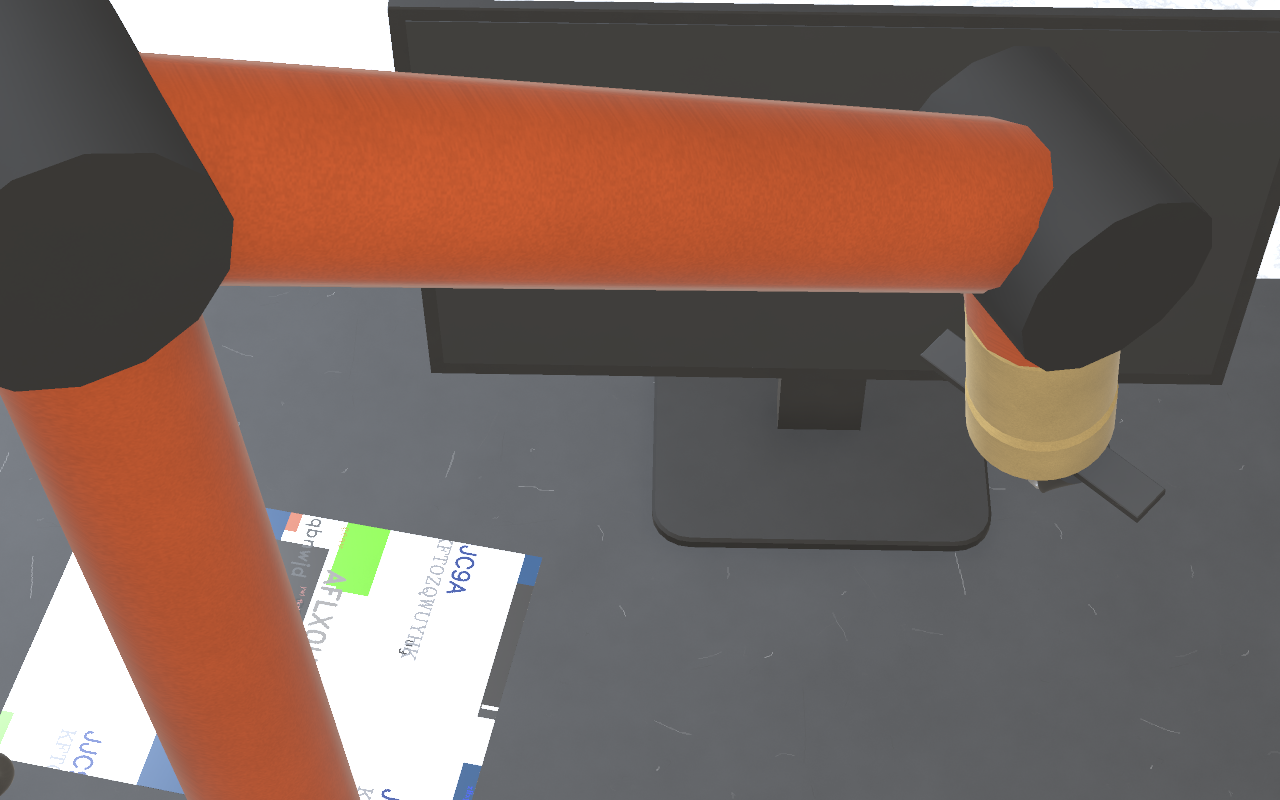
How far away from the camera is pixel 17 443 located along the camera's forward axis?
59.70 inches

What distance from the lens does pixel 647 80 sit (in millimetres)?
1246

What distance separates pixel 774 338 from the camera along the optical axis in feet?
4.66

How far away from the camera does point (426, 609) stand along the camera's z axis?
1.44 metres

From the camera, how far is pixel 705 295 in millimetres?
1388

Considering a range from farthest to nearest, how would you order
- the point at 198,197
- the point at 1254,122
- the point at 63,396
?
the point at 1254,122 → the point at 63,396 → the point at 198,197

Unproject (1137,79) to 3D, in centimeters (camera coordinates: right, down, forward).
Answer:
(27.1, -17.5, 123.7)

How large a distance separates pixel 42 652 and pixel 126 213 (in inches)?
33.51

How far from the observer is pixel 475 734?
1.38m

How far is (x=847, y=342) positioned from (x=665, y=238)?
0.67 m

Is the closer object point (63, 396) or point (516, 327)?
point (63, 396)

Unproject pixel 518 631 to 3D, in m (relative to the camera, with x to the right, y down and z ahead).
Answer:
(-0.076, 0.145, 1.425)

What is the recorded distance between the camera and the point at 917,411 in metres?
1.52

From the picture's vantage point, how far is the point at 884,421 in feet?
4.96

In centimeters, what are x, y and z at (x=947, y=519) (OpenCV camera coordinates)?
(19.8, 7.7, 146.5)

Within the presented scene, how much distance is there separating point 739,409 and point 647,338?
12.4 centimetres

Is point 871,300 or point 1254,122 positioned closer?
point 1254,122

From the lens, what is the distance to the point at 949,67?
4.046ft

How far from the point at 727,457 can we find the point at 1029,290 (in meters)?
0.64

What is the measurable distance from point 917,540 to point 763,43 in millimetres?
382

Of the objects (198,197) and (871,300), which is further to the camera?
(871,300)

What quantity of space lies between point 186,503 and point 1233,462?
927mm

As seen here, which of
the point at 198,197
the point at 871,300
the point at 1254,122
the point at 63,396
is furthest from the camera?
the point at 871,300
